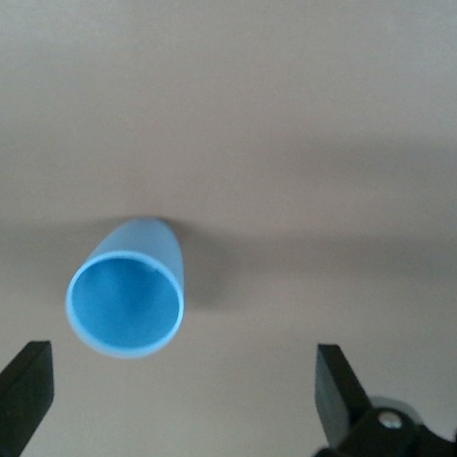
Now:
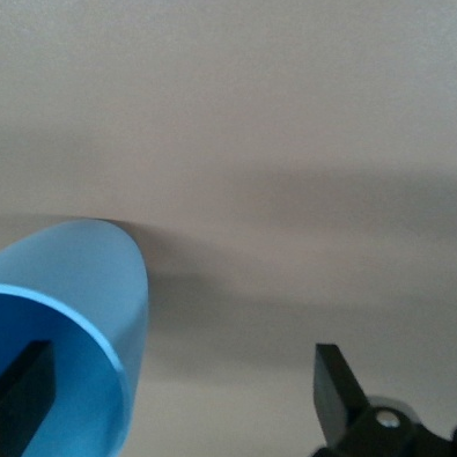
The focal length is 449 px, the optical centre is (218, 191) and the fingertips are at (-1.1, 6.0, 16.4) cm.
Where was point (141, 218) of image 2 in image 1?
[184, 211]
